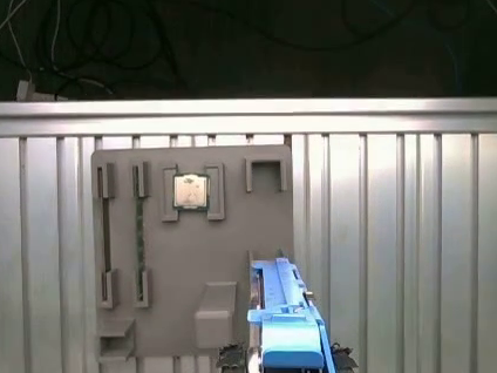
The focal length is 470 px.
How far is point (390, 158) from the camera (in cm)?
48.7
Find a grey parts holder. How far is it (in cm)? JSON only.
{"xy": [183, 216], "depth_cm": 47.9}
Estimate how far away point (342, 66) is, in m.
1.298
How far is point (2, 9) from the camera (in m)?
1.302
